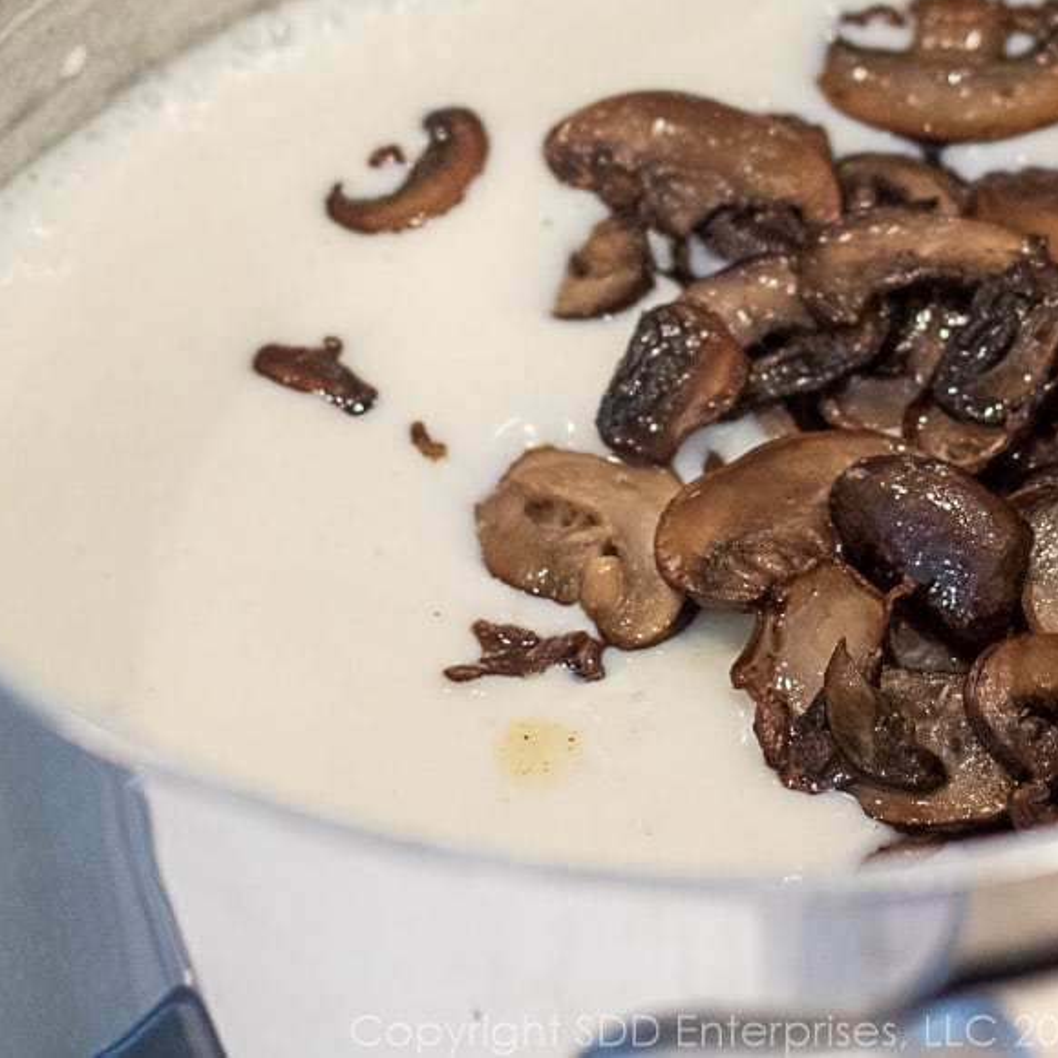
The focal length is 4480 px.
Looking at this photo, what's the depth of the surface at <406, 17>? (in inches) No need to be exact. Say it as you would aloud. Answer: twenty-one inches
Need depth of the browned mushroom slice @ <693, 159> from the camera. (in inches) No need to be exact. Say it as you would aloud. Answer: nineteen inches
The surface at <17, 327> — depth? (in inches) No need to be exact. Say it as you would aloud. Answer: nineteen inches
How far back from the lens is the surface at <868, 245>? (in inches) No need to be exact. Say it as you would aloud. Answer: nineteen inches
